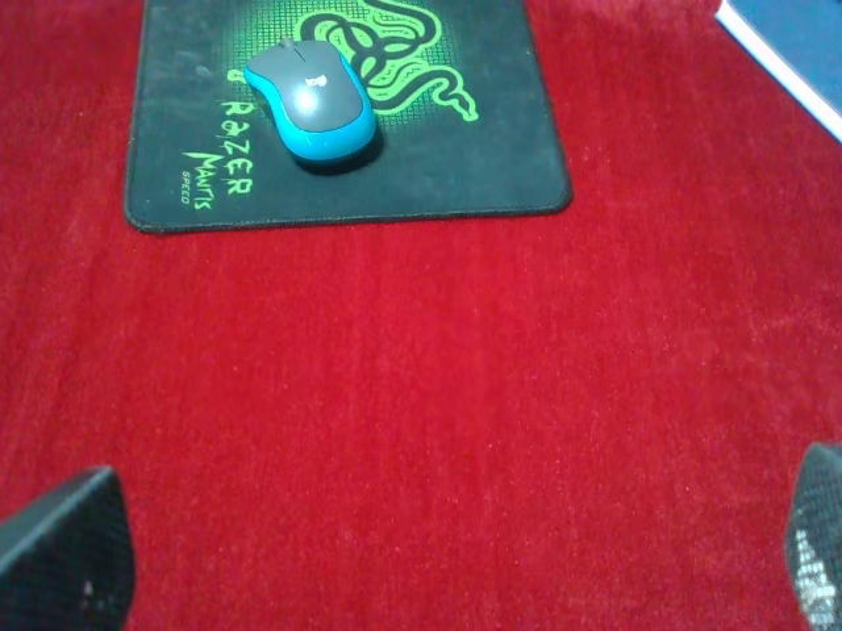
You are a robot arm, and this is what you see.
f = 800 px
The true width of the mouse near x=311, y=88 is 5 cm.
